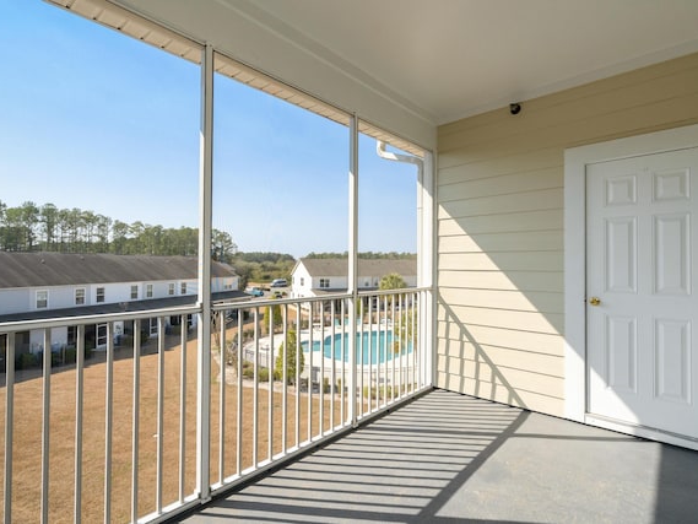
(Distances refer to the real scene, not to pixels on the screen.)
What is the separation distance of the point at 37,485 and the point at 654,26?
399 cm

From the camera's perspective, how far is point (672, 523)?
1.84 meters

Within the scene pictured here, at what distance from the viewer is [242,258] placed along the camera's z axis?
2276mm

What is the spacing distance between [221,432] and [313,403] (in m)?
0.96

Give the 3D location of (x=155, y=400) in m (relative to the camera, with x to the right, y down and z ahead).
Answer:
(-0.96, 0.69, 1.97)

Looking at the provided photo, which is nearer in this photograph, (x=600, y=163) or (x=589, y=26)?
(x=589, y=26)

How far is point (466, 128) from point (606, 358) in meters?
2.31

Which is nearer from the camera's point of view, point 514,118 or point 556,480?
point 556,480

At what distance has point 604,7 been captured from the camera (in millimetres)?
2199

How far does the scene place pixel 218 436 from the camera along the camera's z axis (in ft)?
7.26

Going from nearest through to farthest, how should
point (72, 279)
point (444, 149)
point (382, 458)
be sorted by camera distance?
point (72, 279) → point (382, 458) → point (444, 149)

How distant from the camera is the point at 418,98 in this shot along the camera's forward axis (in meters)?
3.46

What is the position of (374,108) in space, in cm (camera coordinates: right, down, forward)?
(21, -125, 318)

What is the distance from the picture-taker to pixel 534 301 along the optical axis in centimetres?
324

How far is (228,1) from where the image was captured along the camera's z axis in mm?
2151

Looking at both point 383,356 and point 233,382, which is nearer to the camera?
point 233,382

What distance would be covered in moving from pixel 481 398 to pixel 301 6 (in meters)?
3.38

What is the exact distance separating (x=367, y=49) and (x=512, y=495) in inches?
114

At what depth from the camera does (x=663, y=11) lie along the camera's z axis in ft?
7.29

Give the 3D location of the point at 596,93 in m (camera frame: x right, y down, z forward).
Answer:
(1.89, -1.28, 2.92)

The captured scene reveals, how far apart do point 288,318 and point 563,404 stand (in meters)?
2.30

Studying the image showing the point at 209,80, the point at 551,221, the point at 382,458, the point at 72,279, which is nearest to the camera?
the point at 72,279

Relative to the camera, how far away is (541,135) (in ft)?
10.5
